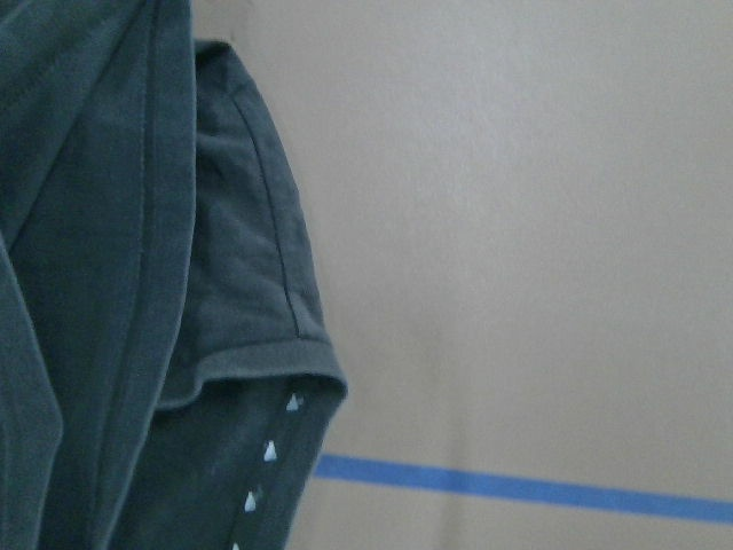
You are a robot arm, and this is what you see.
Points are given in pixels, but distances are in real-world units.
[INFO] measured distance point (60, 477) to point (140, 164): 12.5 centimetres
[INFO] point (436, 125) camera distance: 25.4 centimetres
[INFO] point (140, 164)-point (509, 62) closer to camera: point (140, 164)
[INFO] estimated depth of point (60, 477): 19.5 centimetres
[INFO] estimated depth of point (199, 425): 21.0 centimetres
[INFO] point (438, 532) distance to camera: 21.8 centimetres
